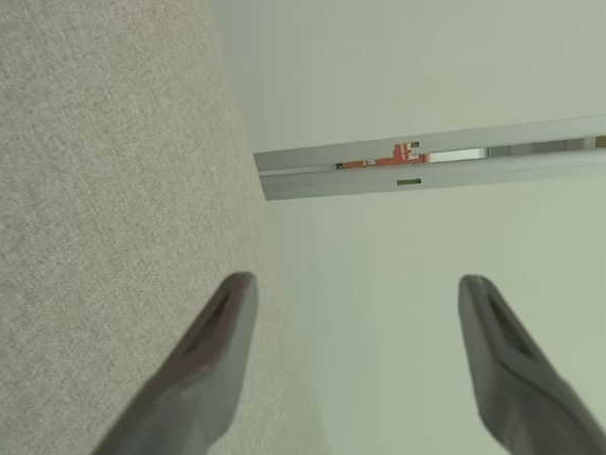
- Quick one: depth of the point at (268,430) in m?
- 0.385 metres
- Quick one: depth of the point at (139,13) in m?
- 0.268 metres
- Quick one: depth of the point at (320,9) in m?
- 0.662 metres
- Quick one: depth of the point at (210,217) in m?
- 0.321 metres
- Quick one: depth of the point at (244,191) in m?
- 0.391 metres
